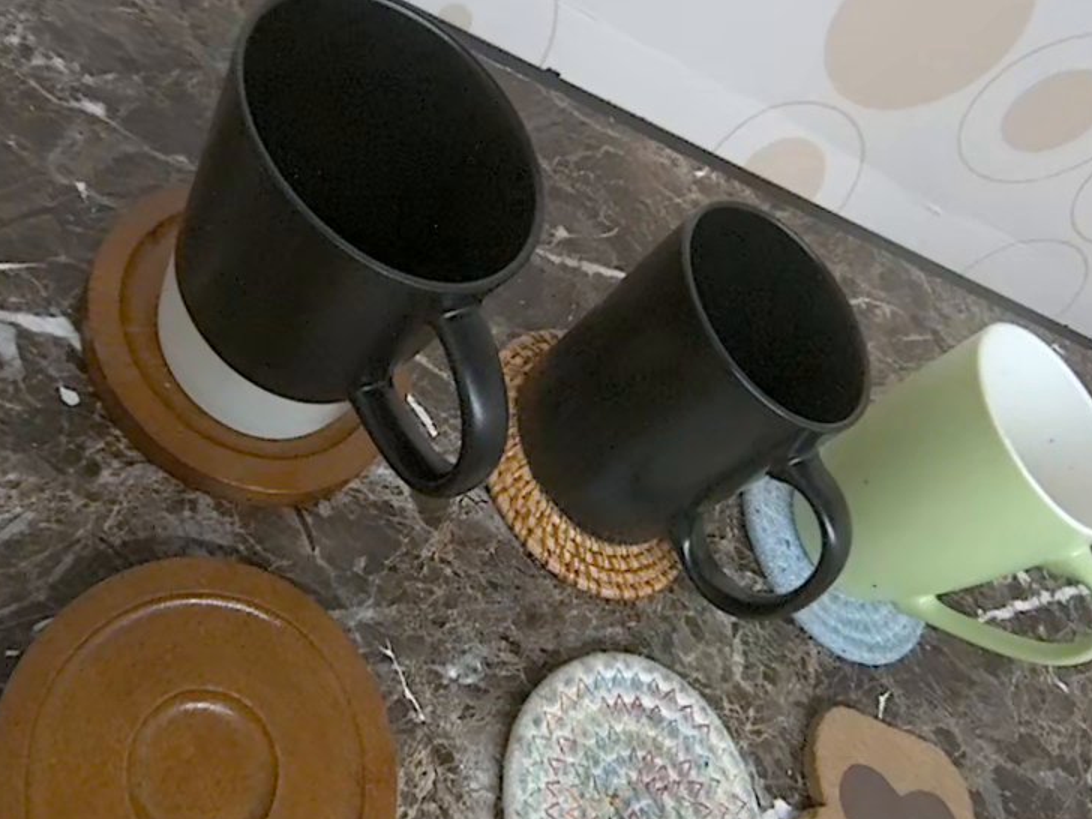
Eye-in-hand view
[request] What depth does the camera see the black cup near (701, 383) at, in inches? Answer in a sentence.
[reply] In camera coordinates, the black cup near (701, 383) has a depth of 12.1 inches.
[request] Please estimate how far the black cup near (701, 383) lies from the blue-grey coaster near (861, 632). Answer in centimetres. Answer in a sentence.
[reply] The direct distance between the black cup near (701, 383) and the blue-grey coaster near (861, 632) works out to 18.4 centimetres.
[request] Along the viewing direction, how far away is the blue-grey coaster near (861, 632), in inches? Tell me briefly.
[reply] The depth of the blue-grey coaster near (861, 632) is 17.0 inches.
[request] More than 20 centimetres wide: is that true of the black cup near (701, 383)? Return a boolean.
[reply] false
